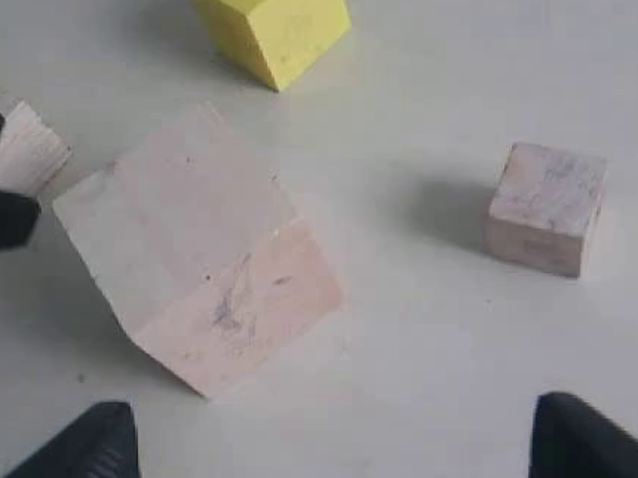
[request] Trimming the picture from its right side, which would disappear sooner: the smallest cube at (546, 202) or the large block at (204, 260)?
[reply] The smallest cube.
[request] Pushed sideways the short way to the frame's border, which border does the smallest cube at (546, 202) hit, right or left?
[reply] Right.
